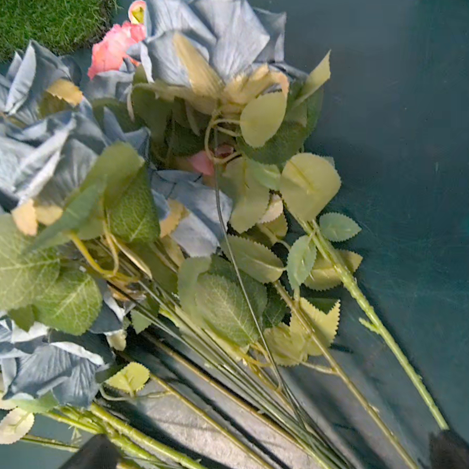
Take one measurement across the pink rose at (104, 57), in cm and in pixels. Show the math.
Real span ≈ 4.6 cm
Opposite edges: (89, 76), (134, 24)
Apparent span = sqrt((134 - 89)^2 + (76 - 24)^2) = 69 px
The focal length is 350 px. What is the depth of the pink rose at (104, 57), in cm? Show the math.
Depth = focal length * real span / apparent span = 350 * 4.6 / 69 = 23.3 cm
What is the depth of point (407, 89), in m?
0.257
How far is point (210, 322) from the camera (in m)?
0.217
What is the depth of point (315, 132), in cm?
27.0
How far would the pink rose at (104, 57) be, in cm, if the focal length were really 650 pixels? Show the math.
Depth = focal length * real span / apparent span = 650 * 4.6 / 69 = 43.3 cm
